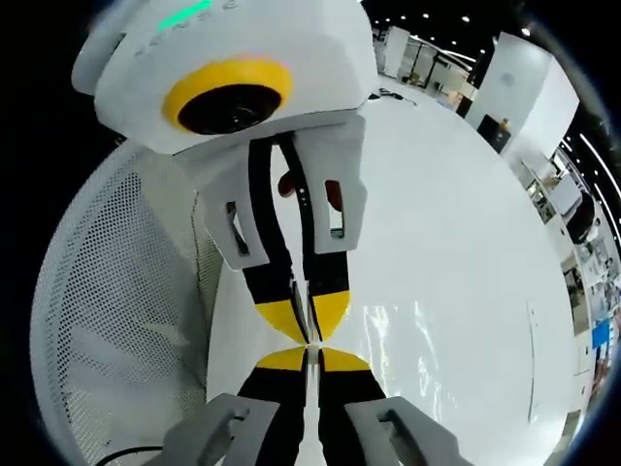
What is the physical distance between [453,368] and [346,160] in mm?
276

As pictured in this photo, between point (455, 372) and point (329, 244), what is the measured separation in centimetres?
25.5

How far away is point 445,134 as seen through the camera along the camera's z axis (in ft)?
1.926

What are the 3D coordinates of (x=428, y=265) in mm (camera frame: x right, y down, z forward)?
(166, 24, 258)

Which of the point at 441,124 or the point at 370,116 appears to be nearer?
the point at 370,116

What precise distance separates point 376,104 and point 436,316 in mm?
731

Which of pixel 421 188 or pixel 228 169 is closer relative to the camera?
pixel 228 169

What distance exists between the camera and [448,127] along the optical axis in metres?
0.665

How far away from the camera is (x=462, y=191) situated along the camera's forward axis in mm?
380

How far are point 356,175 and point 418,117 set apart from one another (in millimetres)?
826

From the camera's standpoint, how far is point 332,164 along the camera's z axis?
0.087 meters

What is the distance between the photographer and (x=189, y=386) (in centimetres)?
16.2

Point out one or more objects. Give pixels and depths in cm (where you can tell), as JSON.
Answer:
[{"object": "white mesh chair", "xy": [116, 291]}, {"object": "bag", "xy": [419, 342], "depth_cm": 20.2}, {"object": "white pillar", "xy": [514, 83]}, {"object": "table", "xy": [456, 243], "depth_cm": 29.0}]

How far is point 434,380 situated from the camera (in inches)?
6.95

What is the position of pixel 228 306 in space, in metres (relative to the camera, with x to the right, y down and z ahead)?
(-0.089, 0.062, 0.199)

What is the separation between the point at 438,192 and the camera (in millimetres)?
353

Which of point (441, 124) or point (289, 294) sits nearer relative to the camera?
point (289, 294)

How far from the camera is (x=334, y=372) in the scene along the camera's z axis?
8.1 cm
